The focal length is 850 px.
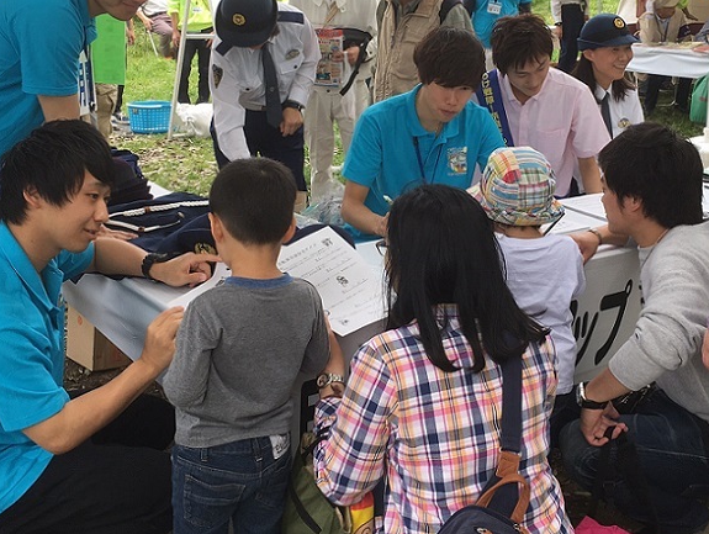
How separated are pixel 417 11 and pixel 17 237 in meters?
2.88

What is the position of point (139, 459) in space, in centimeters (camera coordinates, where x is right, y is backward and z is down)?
(-53, -220, 48)

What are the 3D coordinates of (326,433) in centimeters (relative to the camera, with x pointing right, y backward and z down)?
(-6, -182, 35)

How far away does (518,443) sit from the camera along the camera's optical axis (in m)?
1.62

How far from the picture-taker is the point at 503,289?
5.28 feet

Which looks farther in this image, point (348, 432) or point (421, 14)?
point (421, 14)

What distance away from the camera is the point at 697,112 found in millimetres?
6937

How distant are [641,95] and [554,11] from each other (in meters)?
1.38

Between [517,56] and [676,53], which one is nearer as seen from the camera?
[517,56]

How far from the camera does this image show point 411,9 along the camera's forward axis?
4329mm

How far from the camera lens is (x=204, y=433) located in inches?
72.1

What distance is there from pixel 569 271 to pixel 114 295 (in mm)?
1242

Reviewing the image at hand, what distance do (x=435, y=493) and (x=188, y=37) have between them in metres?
6.55

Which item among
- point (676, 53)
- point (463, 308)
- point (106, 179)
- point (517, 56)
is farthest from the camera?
point (676, 53)

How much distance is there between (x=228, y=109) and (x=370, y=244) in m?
1.55

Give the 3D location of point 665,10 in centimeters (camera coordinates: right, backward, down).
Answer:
(322, -847, -265)

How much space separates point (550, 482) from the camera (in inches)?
68.6

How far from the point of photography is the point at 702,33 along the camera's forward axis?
8.40 m

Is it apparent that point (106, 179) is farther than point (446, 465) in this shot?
Yes

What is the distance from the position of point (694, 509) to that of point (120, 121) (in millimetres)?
6813

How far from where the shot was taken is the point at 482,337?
1.60 meters

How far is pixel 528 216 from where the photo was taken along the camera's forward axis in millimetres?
2056

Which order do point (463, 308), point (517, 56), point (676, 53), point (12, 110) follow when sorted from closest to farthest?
point (463, 308), point (12, 110), point (517, 56), point (676, 53)
